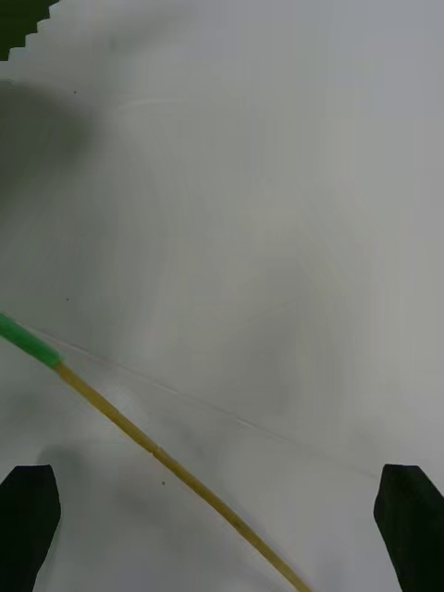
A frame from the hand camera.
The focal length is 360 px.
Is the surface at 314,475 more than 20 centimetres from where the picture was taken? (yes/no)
No.

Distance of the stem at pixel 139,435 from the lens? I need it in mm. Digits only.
119

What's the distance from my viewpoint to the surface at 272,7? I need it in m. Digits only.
0.173

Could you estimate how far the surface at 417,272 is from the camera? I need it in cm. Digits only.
17.9

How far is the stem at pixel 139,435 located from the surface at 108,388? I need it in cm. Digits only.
1.8

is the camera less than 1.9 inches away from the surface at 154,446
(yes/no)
No.

